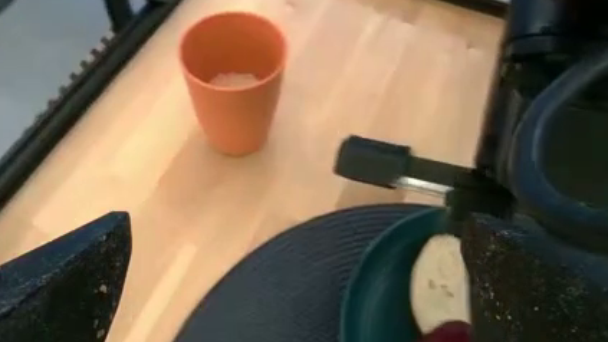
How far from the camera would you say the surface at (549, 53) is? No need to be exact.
roughly 0.21m
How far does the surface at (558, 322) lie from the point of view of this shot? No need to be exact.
roughly 0.08m
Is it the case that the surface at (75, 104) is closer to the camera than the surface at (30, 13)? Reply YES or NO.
YES
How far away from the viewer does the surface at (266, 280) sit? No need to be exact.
roughly 0.34m
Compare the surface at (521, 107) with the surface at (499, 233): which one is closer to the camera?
the surface at (499, 233)
